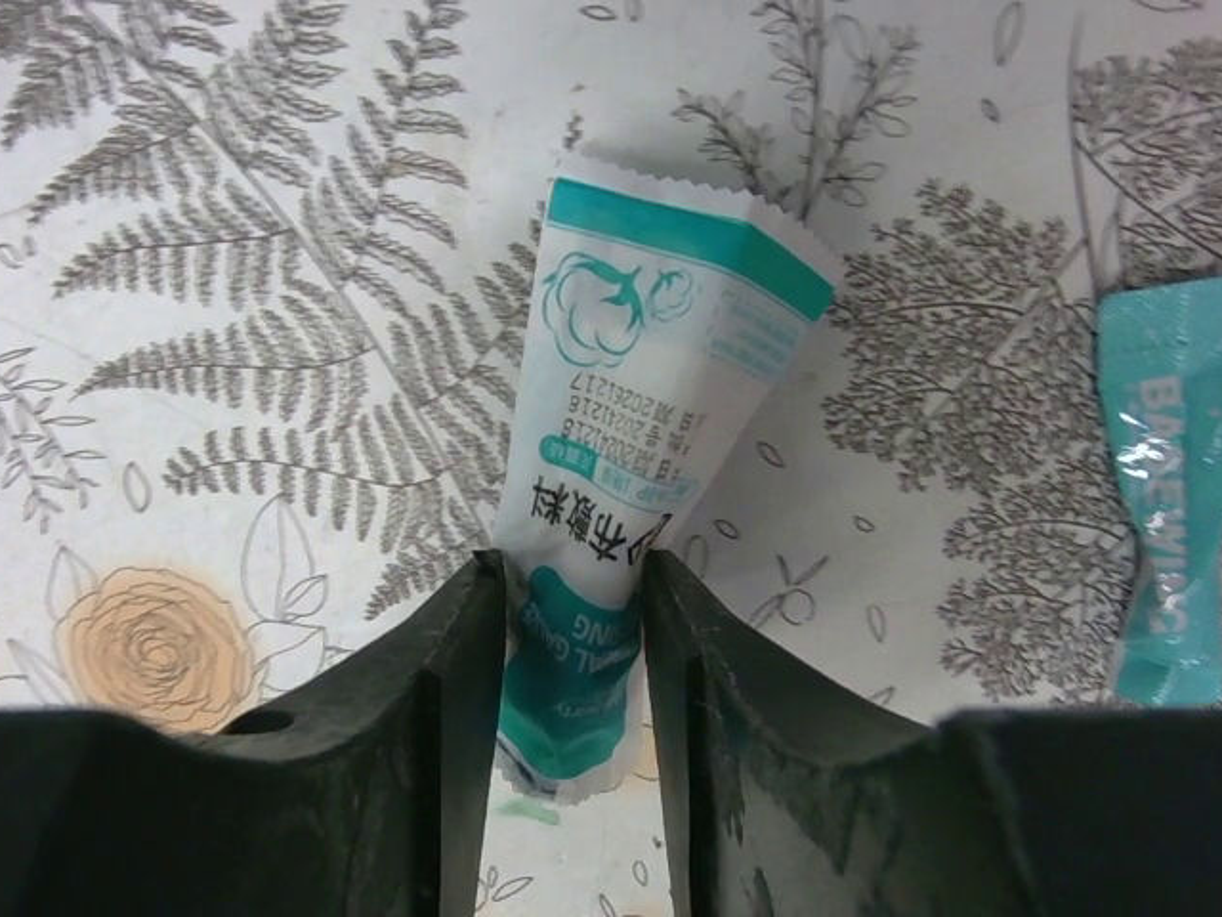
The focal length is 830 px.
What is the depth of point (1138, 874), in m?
0.03
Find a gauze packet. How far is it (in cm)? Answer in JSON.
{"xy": [684, 291], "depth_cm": 11.9}
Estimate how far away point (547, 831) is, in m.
0.17
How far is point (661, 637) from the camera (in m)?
0.12
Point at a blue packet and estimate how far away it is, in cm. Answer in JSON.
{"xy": [1184, 333], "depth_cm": 12.8}
